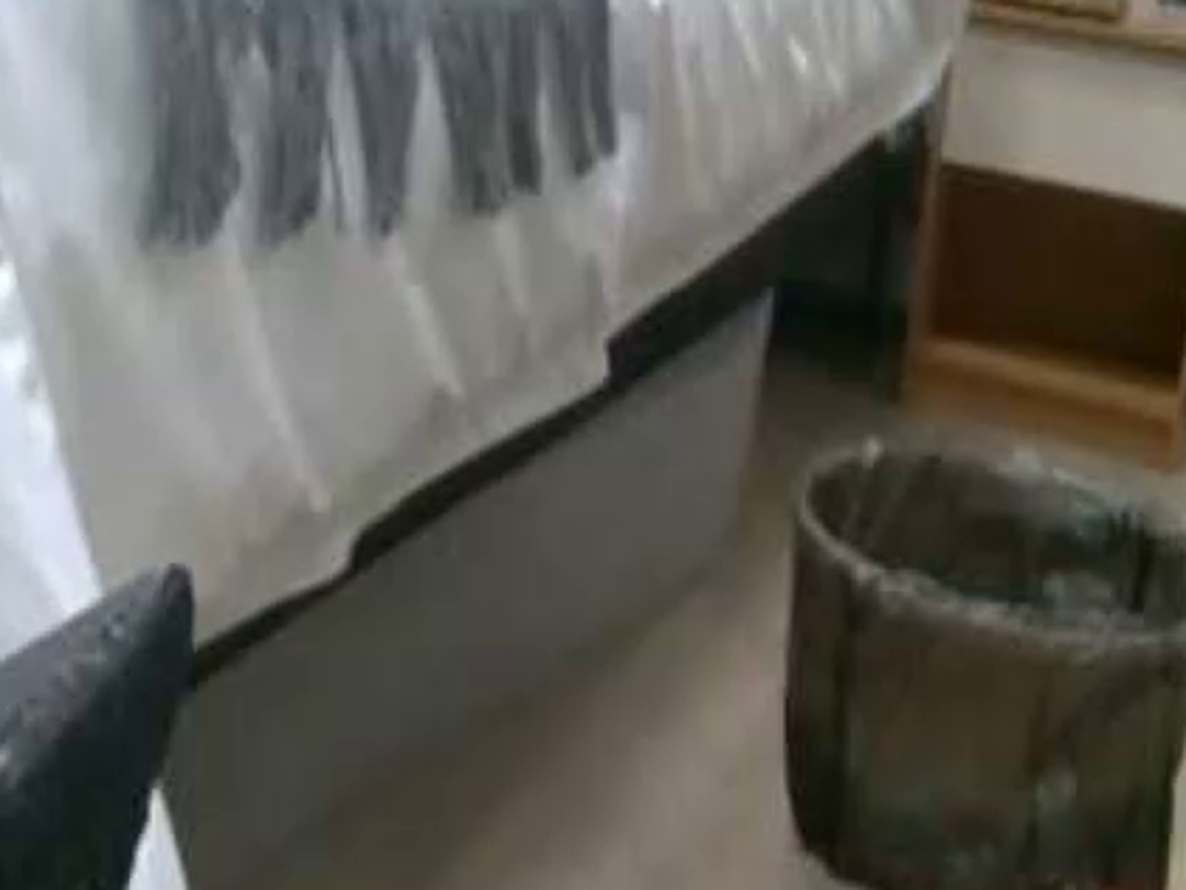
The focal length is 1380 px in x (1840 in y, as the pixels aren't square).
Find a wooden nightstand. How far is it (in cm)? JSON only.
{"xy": [1085, 130], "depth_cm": 178.7}
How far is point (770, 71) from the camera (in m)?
1.229
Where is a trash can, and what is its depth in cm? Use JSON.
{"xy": [1012, 849], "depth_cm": 70.6}
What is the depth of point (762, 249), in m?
1.507
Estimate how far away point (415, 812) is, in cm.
100.5
